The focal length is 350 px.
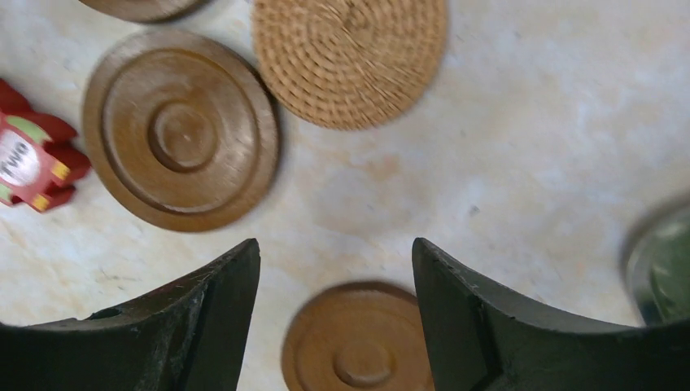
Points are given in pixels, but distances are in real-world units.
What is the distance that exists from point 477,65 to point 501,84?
0.053ft

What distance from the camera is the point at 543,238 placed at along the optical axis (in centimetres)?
20.3

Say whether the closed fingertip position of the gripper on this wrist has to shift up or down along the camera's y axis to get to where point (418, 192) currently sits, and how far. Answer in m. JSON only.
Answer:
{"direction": "up", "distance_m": 0.023}

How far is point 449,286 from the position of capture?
10.0 cm

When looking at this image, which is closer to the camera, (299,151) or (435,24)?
(435,24)

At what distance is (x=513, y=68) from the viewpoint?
17.9 cm

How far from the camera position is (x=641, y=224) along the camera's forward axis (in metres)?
0.197

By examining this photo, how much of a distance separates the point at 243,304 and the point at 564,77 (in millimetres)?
187

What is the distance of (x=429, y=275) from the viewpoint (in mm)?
122

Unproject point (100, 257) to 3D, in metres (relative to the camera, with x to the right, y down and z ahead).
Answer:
(-0.159, 0.039, 0.225)

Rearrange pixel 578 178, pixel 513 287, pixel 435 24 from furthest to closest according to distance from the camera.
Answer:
pixel 513 287 > pixel 578 178 > pixel 435 24

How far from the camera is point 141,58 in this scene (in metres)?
0.180

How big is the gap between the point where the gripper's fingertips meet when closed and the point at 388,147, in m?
0.072

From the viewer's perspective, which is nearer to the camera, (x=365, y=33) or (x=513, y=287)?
(x=365, y=33)

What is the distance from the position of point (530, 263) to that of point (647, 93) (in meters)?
0.107

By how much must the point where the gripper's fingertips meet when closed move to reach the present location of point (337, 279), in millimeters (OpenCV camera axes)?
(-1, 30, 70)

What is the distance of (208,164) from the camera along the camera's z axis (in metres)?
0.196

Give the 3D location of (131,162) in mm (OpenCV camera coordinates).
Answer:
(-120, -20, 196)

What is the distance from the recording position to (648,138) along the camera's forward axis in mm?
184

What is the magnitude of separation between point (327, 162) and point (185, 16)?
0.346ft

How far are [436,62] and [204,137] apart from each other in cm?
12.9

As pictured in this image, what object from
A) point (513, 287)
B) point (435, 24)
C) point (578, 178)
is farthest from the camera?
point (513, 287)

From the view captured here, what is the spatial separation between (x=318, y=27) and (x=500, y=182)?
0.127 meters

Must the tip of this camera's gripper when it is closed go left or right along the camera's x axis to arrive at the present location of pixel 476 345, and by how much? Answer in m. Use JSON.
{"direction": "right", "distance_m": 0.034}

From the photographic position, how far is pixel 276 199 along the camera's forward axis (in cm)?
20.7

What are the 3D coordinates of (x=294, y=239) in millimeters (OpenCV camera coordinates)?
(-31, 25, 213)

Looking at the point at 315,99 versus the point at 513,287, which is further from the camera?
the point at 513,287
